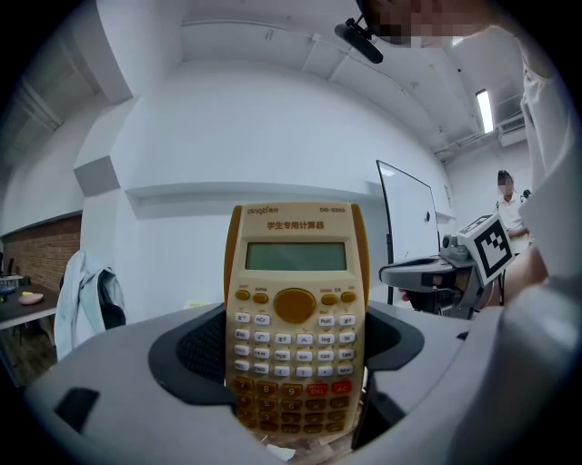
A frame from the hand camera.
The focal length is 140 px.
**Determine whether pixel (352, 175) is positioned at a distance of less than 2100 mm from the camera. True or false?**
true

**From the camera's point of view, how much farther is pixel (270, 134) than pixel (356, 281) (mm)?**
My estimate is 704 mm.

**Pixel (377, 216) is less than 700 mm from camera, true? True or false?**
false

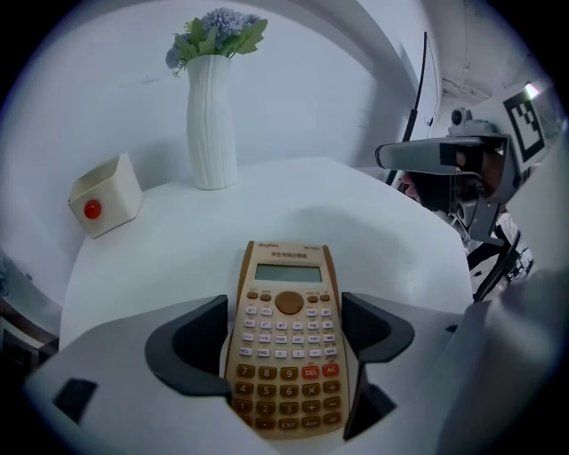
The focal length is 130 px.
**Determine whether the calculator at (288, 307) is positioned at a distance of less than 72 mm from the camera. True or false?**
false

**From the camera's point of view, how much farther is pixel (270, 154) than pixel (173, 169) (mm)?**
My estimate is 171 mm.

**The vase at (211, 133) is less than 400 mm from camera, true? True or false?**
true

